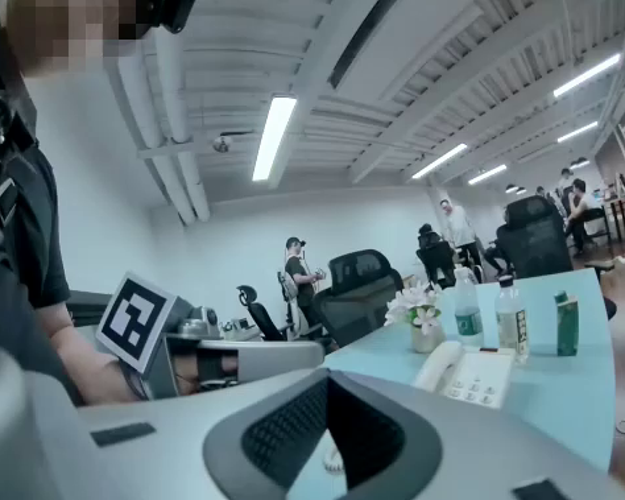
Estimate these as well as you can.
how far is the handset seen at (441, 367) from the spot at pixel (185, 152) in real life
[centimetres] 218 centimetres
how far is the spot at pixel (450, 346) from the spot at pixel (236, 140) in real life
[centimetres] 290 centimetres
how far is the spot at pixel (297, 203) from the spot at pixel (364, 128) in real life
[centimetres] 161 centimetres
how far is the spot at pixel (202, 235) from the spot at pixel (441, 160) in real life
[centimetres] 437 centimetres
i need the depth for the spot at pixel (364, 128)
[centimetres] 279 centimetres
For this image, determine the depth of the handset seen at (441, 367). [centimetres] 29 centimetres
What depth would a depth sensor at the camera report for the spot at pixel (297, 203) (centimetres)? 336 centimetres
how far away is the spot at pixel (185, 152) from the camera in this shot
[centimetres] 158 centimetres
